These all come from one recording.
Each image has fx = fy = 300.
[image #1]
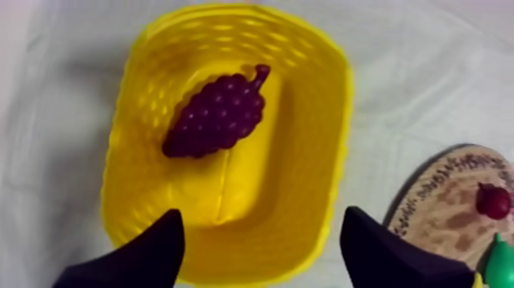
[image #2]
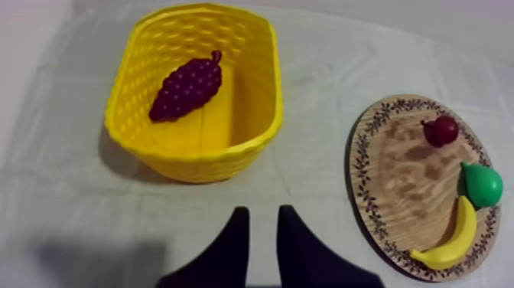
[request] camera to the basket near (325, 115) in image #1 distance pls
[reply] Around 26.3 centimeters.
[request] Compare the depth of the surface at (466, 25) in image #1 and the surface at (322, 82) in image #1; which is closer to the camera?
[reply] Going with the surface at (322, 82) in image #1.
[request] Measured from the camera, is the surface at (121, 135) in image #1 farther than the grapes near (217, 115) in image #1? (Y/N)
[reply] N
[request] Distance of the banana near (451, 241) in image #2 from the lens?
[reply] Maybe 34.4 centimeters.
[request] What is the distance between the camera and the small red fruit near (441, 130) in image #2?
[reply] 43.0 centimeters or so.
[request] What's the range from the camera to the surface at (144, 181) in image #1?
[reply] 27.5 centimeters.
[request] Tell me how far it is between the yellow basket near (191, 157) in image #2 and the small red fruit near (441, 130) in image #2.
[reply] Estimated: 40.7 centimeters.
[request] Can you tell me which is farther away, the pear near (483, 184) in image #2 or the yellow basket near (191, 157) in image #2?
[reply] The pear is the more distant one.
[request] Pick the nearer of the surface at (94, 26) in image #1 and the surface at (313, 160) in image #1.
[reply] the surface at (313, 160) in image #1
